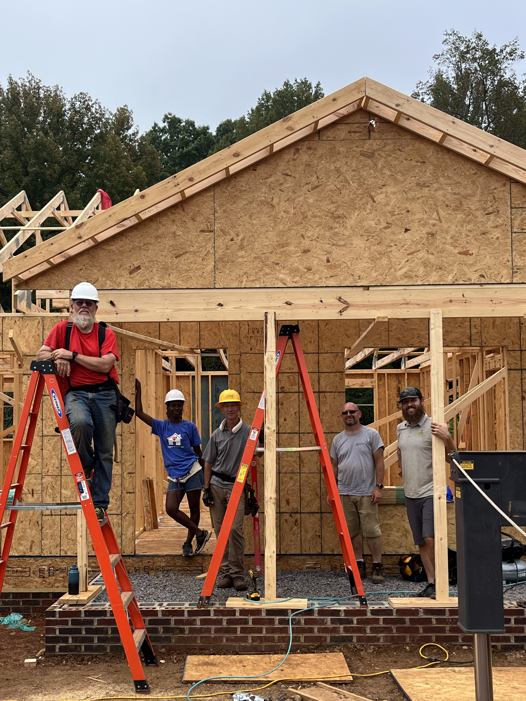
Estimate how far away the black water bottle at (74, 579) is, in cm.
680.5
